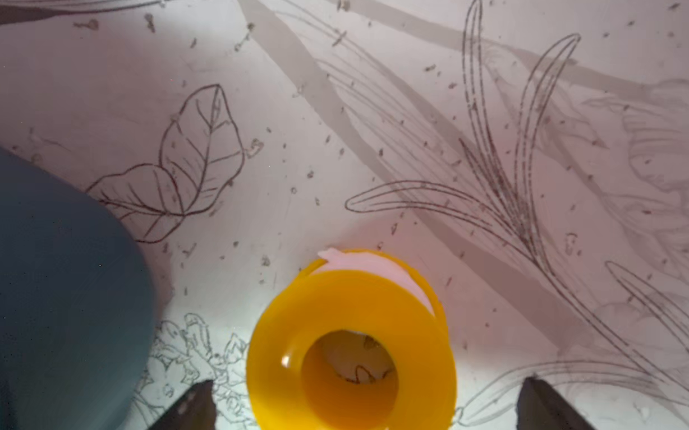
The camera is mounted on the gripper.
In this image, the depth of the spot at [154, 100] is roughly 13 cm.
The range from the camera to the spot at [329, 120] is 12 cm.
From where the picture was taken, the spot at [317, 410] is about 11 cm away.
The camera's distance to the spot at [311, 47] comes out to 12 cm.
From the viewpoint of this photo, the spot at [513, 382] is 12 cm away.
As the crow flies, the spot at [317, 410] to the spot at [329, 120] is 8 cm.
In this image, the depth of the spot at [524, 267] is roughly 12 cm.
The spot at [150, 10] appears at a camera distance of 13 cm.
